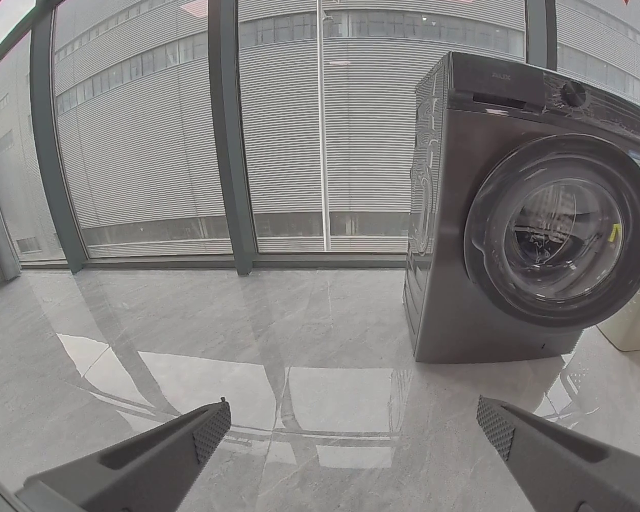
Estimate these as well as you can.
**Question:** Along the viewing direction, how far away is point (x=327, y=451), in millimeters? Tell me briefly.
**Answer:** From the viewpoint of this photo, point (x=327, y=451) is 534 mm away.

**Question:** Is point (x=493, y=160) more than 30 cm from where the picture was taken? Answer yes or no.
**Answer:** Yes.

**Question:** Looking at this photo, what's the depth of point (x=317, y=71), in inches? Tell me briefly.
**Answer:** Point (x=317, y=71) is at a depth of 42.5 in.

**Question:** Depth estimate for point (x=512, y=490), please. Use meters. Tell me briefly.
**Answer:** The estimated depth of point (x=512, y=490) from the camera is 0.356 m.

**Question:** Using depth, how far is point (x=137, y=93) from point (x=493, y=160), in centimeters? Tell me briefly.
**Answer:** Straight-line distance, point (x=137, y=93) to point (x=493, y=160): 167.9 cm.

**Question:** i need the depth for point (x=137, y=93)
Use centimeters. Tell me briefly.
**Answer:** The range from the camera to point (x=137, y=93) is 116.5 cm.

